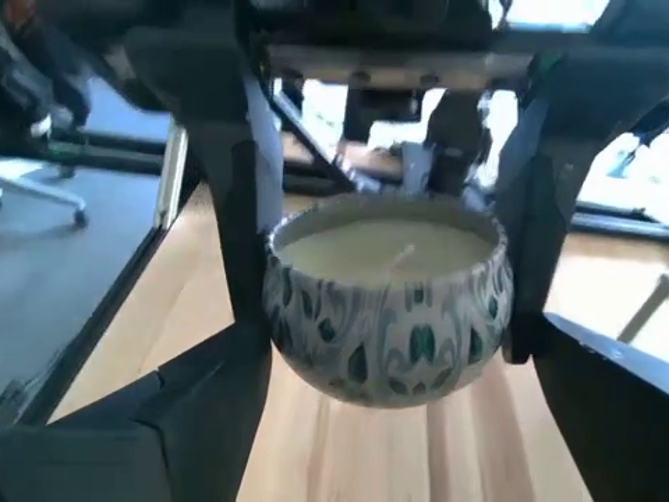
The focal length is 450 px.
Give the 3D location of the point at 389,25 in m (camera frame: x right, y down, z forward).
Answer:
(0.015, -0.061, 0.121)

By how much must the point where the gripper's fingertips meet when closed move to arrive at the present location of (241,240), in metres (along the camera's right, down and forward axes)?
(-0.043, -0.021, 0.011)

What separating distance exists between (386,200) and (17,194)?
2379 millimetres

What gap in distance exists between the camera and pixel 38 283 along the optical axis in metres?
1.665

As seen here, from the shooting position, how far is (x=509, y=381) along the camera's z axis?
447 millimetres

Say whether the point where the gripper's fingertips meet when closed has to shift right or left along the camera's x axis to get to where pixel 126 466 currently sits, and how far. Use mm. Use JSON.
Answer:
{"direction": "left", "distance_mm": 42}

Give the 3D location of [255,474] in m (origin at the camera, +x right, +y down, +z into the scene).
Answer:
(-0.062, 0.178, 0.363)

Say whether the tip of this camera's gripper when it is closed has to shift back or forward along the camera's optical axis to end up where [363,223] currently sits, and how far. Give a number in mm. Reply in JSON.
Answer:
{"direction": "forward", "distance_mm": 21}

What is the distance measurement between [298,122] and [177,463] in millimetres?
578

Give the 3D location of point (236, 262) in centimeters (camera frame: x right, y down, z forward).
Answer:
(-2.5, 0.3, 11.9)

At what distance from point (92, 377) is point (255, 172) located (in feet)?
1.263

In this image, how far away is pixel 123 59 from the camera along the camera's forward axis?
12.2 cm

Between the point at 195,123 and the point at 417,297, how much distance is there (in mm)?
73

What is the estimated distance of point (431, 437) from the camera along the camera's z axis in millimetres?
397

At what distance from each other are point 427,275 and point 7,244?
2128 millimetres

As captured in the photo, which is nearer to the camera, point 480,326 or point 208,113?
point 480,326

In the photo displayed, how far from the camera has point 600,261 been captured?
0.614m

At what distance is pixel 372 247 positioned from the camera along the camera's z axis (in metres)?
0.116

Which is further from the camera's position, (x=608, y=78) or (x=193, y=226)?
(x=193, y=226)

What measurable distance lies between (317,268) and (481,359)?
42mm

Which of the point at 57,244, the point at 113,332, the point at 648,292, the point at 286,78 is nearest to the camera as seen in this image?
the point at 286,78

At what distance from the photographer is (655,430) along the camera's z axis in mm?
64

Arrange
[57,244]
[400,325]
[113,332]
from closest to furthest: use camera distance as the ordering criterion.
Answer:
[400,325] → [113,332] → [57,244]

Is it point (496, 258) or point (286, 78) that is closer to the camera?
point (496, 258)

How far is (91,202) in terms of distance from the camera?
206.0 cm

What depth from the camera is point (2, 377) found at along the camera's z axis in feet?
4.486

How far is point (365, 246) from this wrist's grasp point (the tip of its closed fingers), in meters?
0.024
